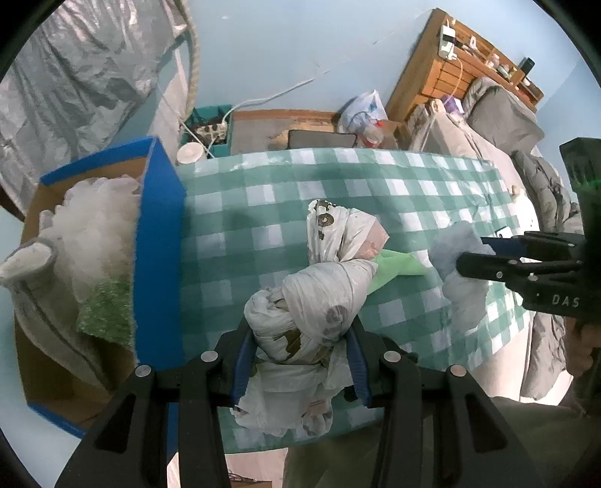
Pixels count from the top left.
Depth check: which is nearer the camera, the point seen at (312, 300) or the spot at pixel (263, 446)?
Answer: point seen at (312, 300)
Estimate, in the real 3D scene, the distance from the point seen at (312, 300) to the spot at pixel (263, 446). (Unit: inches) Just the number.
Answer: 9.4
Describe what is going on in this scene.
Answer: A black gripper is holding or reaching around a bundle of white plastic bags above a table with a green and white checked cover. A second black device on the right is at a crumpled pale piece of material, and an open box with blue edges stands on the left. Behind the table are a pale blue wall and a bed with a wooden headboard and grey bedding.
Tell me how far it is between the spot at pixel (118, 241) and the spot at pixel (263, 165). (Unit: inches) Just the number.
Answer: 8.4
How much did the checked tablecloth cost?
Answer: The photo can't show what the tablecloth cost, so I can't tell.
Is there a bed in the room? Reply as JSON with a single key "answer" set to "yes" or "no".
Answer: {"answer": "yes"}
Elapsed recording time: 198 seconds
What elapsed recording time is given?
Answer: 198 seconds
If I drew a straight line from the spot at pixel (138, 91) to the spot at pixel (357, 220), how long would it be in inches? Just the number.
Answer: 21.1
